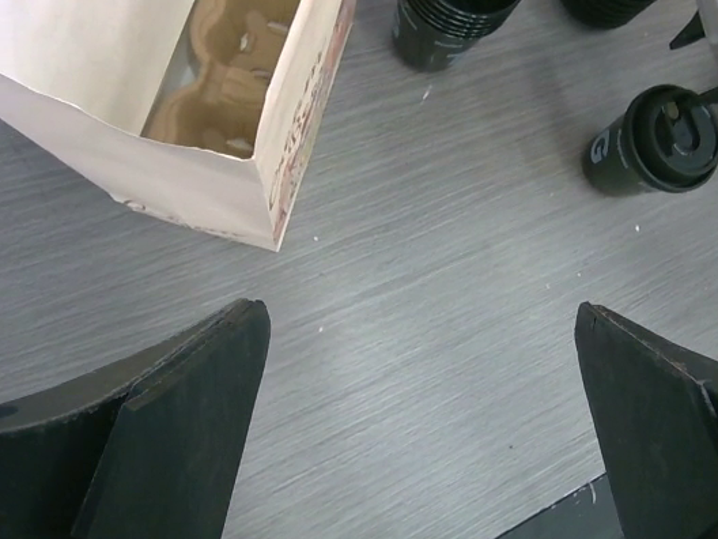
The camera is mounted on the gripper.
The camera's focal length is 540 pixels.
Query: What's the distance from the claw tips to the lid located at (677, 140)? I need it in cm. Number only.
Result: 34.8
